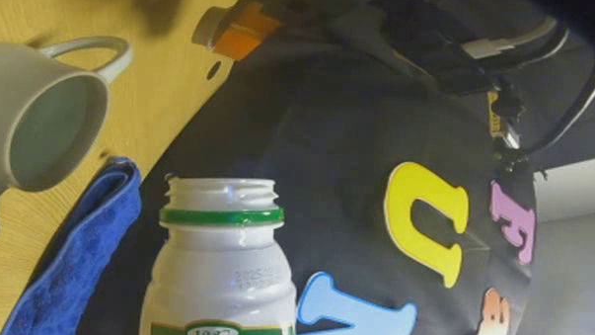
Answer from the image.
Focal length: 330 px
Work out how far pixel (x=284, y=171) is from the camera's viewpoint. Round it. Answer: approximately 67 cm
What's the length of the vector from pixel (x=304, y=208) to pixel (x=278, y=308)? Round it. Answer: approximately 57 cm
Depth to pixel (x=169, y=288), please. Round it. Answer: approximately 9 cm
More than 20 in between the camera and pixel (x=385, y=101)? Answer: yes
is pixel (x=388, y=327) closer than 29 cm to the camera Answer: no
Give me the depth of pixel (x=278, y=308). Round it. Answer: approximately 10 cm
